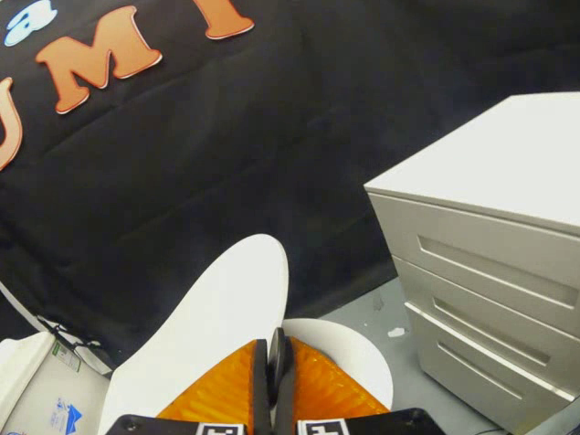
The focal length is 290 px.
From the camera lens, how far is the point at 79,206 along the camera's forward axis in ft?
2.667

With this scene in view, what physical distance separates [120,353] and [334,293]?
1069 mm

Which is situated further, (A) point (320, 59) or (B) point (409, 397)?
(A) point (320, 59)

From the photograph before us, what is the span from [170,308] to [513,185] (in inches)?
45.81

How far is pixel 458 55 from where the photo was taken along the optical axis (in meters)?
0.688

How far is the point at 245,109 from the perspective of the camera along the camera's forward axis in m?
0.856

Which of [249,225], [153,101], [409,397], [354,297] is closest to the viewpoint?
[409,397]

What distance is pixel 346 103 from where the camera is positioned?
934 millimetres

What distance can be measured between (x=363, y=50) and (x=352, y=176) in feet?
1.800

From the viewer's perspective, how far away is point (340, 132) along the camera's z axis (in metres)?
0.963

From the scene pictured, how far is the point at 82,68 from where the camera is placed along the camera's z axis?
2.123ft

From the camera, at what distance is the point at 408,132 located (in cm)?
103.2

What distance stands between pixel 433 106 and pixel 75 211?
4.462 ft

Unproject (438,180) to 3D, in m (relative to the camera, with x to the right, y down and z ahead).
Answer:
(0.194, -0.054, 0.346)

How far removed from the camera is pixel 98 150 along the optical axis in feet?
2.525

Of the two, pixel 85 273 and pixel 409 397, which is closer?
pixel 409 397

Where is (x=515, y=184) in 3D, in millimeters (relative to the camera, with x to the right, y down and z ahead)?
(253, -41, 252)

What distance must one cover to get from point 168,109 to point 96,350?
128.4 cm

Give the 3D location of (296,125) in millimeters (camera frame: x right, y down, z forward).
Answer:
(24, -342, 918)

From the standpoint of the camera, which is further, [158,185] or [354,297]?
[354,297]

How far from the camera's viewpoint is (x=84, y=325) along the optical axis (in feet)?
3.299

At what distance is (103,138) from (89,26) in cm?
49.0

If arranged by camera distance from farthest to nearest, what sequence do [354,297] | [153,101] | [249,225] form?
[354,297]
[249,225]
[153,101]
